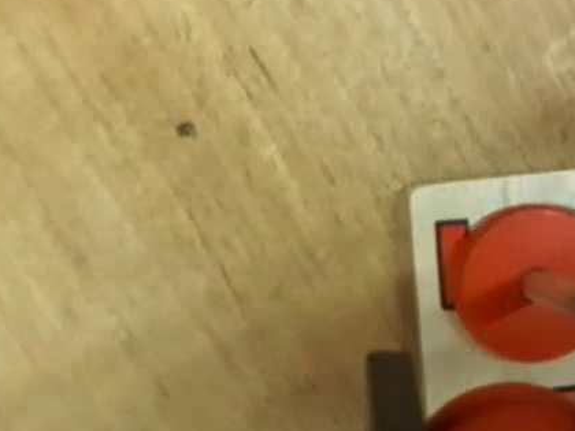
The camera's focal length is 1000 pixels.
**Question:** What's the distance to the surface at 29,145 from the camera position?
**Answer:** 0.252 m

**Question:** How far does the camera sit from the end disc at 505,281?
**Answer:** 0.234 m

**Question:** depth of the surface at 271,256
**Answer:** 0.251 m

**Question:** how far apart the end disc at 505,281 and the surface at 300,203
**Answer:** 0.054 m

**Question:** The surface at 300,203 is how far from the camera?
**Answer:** 0.251 m

